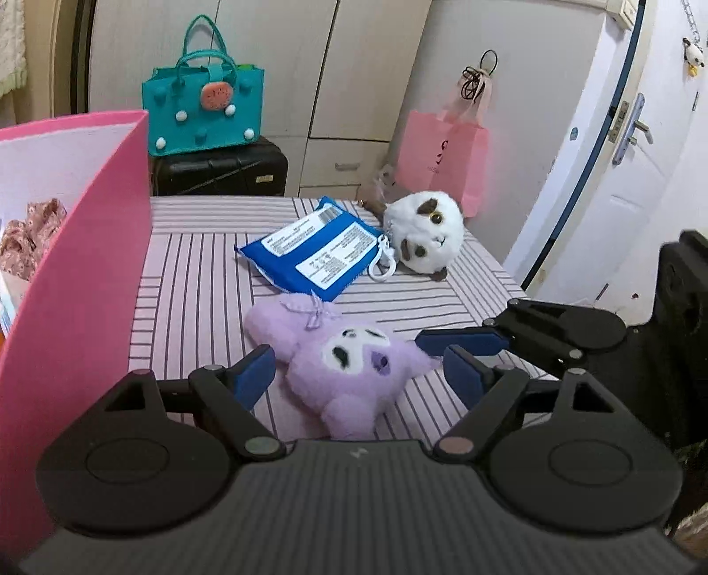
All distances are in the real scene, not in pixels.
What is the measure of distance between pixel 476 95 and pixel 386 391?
2.882 feet

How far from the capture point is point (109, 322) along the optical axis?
0.13 meters

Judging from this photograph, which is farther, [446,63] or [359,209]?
[446,63]

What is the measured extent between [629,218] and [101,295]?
139.2 cm

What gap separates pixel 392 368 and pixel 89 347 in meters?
0.14

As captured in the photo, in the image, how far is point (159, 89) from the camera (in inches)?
20.81

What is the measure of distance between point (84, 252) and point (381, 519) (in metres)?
0.13

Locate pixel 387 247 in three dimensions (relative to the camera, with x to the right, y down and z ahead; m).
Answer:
(0.027, -0.023, 0.289)

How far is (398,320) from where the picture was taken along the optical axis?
9.69 inches

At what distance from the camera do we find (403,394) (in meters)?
0.20

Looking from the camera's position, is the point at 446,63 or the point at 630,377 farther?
the point at 446,63

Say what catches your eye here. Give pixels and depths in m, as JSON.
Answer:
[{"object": "blue packet", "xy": [314, 254], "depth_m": 0.263}, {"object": "black case", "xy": [221, 170], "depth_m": 0.703}, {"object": "teal handbag", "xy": [204, 106], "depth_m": 0.603}, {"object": "pink box", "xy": [75, 283], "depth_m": 0.088}, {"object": "pink paper bag", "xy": [443, 162], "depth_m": 0.868}, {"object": "purple plush", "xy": [350, 367], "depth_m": 0.152}]

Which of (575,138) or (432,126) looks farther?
(432,126)

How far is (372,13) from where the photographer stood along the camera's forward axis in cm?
78.7

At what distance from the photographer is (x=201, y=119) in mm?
639

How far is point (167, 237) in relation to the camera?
252 mm

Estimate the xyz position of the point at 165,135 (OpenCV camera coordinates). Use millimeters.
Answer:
(-436, -315, 614)

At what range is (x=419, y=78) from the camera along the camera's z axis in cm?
99.5
